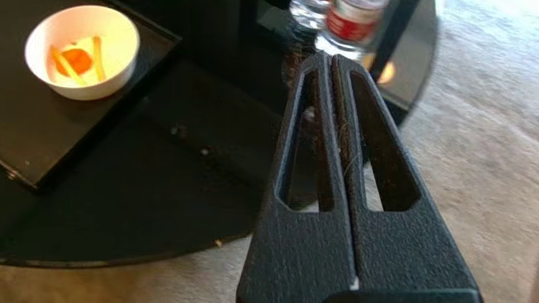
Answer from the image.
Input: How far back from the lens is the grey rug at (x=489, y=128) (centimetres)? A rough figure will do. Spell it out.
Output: one hundred fifteen centimetres
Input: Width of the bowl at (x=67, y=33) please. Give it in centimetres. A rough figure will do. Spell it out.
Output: twelve centimetres
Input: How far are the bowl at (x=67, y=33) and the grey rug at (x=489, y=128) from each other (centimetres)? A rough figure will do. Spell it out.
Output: ninety-seven centimetres
